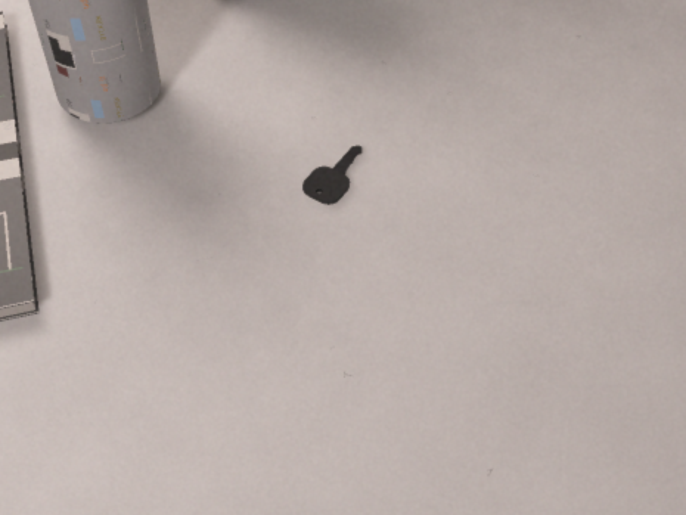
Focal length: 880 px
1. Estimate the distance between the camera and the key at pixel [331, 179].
20.4 inches
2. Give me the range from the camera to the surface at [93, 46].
19.3 inches
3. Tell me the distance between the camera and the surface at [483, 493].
16.0 inches
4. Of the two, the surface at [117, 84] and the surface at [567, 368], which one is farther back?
the surface at [117, 84]
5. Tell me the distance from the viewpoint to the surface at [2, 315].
17.8 inches
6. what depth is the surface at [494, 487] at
16.0 inches
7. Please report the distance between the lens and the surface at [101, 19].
18.9 inches
